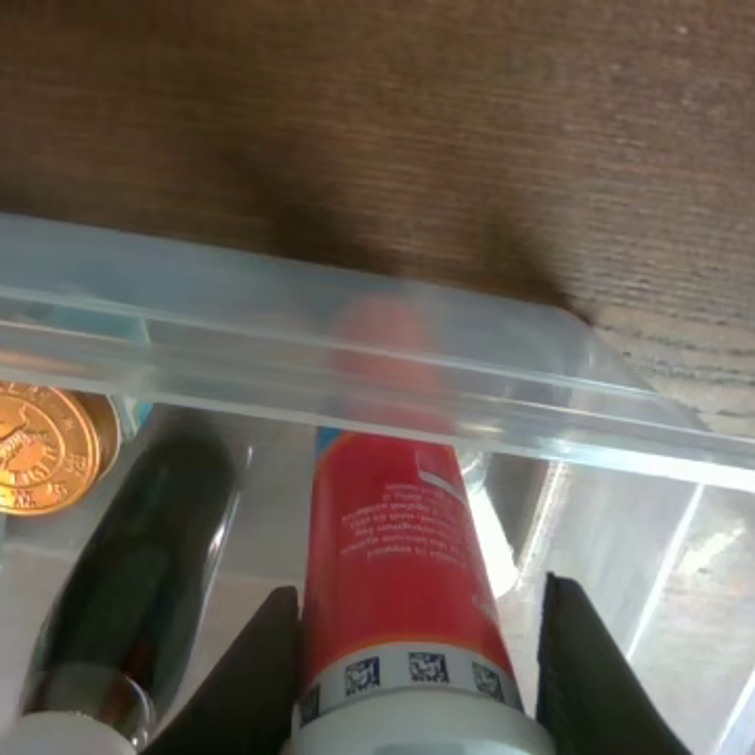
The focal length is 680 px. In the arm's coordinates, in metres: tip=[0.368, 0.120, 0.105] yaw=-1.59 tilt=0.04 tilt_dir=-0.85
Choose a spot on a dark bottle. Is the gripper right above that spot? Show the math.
Dark bottle: pixel (120, 628)
Spot straight below the gripper: (371, 342)
Error right in the image ≈ -0.055 m
Error up in the image ≈ -0.038 m
Image right, in the arm's axes = (cos(yaw), sin(yaw)) = (cos(-1.59), sin(-1.59)) = (-0.019, -1.000)
Image up, in the arm's axes = (-sin(yaw), cos(yaw)) = (1.000, -0.019)
Move = error right × image right + error up × image up = -0.055 × (-0.019, -1.000) + (-0.038) × (1.000, -0.019) = (-0.037, 0.056) m
Goal = tip + move = (0.368, 0.120) + (-0.037, 0.056) = (0.331, 0.176) m
Length of the move = √((-0.037)² + 0.056²) = 0.067 m
Lined up (within 0.02 m)? 0.067 ≥ 0.02, so no
